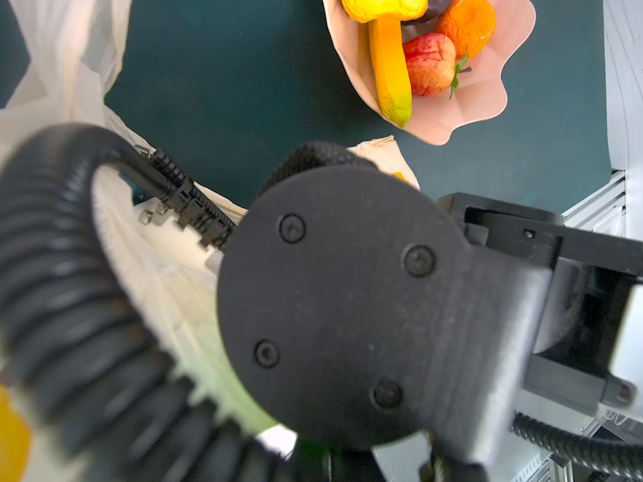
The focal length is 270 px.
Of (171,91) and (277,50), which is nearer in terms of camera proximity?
(171,91)

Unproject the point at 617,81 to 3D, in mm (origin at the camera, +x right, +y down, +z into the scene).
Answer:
(536, -270, 462)

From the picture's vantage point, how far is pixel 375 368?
0.198ft

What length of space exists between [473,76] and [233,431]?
0.370m

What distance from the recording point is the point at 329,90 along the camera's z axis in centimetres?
28.0

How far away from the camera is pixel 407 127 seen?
25.8 cm

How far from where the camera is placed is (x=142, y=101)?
0.229 metres

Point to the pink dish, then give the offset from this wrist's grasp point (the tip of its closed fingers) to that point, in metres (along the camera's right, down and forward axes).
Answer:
(486, 91), offset (0.182, -0.205, 0.195)

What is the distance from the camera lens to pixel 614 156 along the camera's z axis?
0.510 meters

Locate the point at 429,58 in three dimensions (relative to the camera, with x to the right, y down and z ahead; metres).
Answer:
(0.109, -0.172, 0.264)

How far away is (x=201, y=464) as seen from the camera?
0.126 ft

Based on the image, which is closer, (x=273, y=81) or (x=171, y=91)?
(x=171, y=91)

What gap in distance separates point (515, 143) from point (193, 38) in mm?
430

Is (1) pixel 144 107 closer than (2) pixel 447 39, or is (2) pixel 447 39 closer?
(1) pixel 144 107

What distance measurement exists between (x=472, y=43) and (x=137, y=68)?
323mm

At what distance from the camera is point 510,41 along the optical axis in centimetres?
29.0

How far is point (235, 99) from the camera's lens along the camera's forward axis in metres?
0.252

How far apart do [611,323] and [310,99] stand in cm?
27.1
